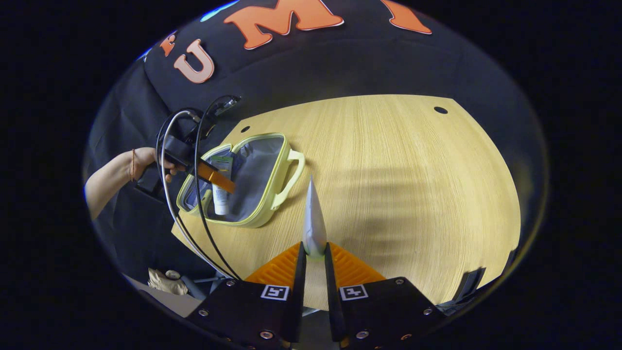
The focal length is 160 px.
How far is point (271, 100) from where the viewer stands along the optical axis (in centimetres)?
63.0

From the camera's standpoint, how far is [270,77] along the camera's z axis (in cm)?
49.0

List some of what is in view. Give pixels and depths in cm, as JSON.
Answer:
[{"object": "suitcase", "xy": [243, 182], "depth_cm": 42.2}, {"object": "table", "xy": [413, 184], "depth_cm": 28.8}]

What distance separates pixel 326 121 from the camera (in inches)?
19.78

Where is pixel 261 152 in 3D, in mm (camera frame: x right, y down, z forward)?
(-161, -97, 473)

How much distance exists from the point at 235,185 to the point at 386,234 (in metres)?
0.414

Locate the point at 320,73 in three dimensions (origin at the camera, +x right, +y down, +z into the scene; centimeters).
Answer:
(3.2, -45.9, 46.1)

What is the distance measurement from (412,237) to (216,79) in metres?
0.917

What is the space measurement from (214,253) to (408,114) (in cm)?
77.4

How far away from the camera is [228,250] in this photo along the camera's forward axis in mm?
317

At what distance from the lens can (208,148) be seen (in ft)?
2.506

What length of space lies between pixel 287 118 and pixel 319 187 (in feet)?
1.342

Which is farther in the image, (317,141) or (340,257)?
(317,141)

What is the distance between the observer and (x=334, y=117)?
1.645 ft

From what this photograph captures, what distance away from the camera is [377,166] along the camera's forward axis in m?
0.346

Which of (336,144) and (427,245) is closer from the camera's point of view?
(427,245)

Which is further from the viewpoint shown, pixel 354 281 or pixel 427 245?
pixel 427 245

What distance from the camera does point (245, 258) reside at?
0.295m
